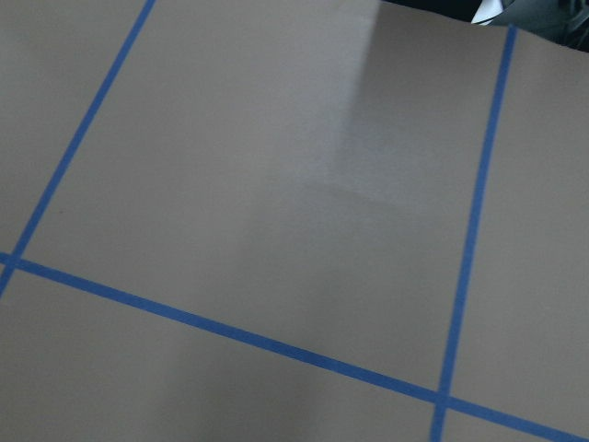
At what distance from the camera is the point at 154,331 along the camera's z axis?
37.4 centimetres

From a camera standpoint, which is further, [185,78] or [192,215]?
[185,78]

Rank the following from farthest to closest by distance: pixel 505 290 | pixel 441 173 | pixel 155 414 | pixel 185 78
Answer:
pixel 185 78, pixel 441 173, pixel 505 290, pixel 155 414

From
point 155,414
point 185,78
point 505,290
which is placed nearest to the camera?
point 155,414

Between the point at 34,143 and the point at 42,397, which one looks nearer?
the point at 42,397

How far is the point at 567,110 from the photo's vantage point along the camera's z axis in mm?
446

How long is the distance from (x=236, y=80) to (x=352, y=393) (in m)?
0.329

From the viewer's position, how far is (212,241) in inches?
15.74

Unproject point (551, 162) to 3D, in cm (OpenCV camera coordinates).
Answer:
(25.8, -5.7, 42.8)

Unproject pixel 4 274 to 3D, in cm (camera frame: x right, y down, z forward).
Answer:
(-26.6, 5.1, 38.8)

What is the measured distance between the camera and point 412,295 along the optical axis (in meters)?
0.386

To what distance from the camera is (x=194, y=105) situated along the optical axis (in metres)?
0.444

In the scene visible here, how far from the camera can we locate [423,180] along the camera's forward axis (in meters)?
0.421

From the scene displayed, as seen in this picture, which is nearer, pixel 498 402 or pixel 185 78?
pixel 498 402

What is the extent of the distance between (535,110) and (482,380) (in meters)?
0.281

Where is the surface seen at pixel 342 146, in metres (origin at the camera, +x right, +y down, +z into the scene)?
(0.048, -0.074, 0.431)

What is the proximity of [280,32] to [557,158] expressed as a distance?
12.61 inches

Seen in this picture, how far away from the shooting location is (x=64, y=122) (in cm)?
43.7

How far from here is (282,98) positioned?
1.467 feet

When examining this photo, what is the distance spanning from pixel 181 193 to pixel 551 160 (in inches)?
14.59

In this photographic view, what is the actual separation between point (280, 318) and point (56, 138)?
289 millimetres

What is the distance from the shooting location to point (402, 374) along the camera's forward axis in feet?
1.199

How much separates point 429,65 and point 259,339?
1.101ft
